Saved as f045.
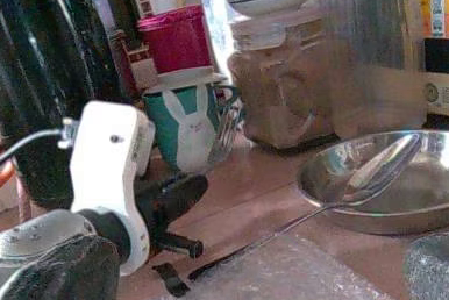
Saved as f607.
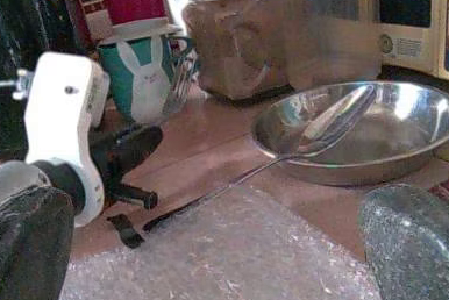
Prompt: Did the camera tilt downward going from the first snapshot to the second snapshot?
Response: yes

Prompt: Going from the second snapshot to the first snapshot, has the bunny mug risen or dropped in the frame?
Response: dropped

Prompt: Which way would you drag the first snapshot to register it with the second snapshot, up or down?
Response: up

